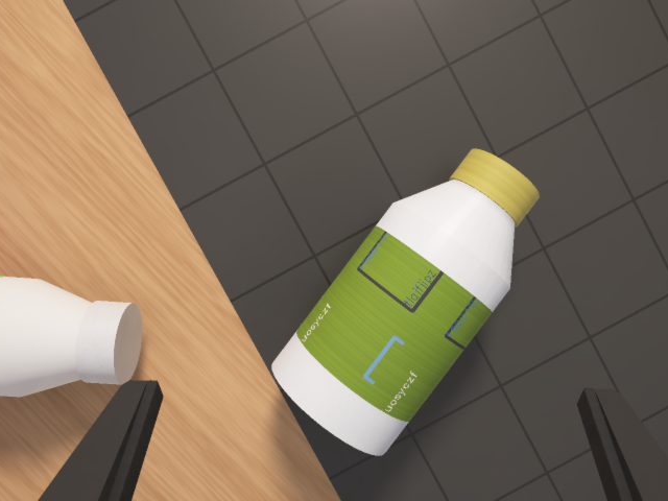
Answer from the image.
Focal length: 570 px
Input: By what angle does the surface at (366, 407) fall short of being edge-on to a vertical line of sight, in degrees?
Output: approximately 79°
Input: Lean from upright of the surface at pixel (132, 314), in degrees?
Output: approximately 0°
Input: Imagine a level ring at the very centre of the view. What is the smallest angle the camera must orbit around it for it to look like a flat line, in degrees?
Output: approximately 87°
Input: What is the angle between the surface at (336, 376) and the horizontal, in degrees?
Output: approximately 20°
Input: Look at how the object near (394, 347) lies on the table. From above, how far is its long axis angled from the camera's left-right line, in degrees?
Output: approximately 53°
